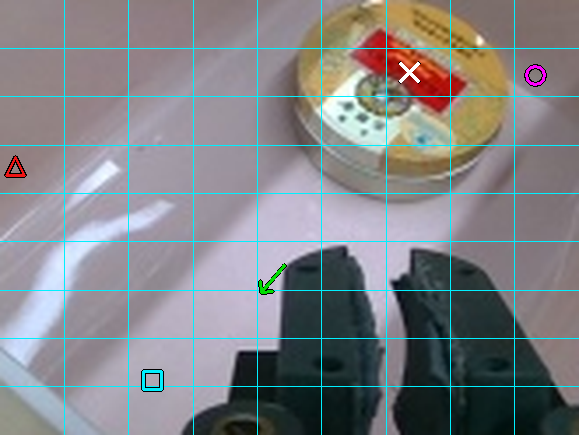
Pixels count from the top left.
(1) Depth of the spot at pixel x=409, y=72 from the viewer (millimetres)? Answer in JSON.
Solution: {"estimate_mm": 247}
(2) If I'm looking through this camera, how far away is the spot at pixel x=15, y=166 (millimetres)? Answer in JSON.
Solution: {"estimate_mm": 228}
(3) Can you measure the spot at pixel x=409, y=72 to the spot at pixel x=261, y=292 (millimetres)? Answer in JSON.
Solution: {"estimate_mm": 85}
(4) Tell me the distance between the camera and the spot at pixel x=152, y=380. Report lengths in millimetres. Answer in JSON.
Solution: {"estimate_mm": 211}
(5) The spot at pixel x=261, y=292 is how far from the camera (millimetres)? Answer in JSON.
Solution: {"estimate_mm": 229}
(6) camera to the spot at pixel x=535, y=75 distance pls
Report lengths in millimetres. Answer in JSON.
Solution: {"estimate_mm": 273}
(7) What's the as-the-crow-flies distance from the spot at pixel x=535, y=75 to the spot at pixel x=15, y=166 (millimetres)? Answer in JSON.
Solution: {"estimate_mm": 177}
